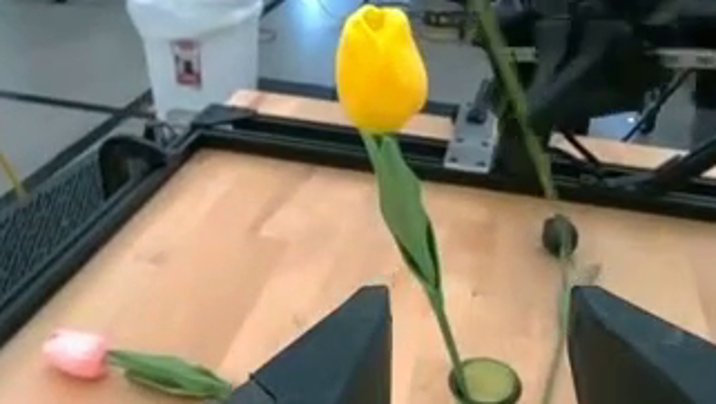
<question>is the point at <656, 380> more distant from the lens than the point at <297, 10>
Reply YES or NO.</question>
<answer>NO.</answer>
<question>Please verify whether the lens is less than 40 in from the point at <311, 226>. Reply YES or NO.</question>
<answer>YES.</answer>
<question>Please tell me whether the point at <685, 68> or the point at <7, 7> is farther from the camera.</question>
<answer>The point at <7, 7>.</answer>
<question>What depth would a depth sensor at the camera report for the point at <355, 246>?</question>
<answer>27.2 in.</answer>
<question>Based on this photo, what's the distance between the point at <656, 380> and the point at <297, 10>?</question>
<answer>168.8 in.</answer>
